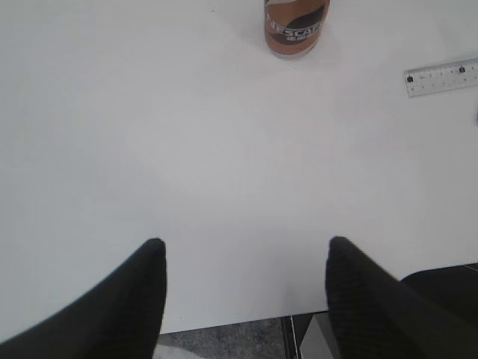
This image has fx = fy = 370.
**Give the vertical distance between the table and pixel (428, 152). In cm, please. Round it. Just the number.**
0

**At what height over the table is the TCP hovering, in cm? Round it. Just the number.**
26

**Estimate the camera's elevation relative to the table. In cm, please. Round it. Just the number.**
38

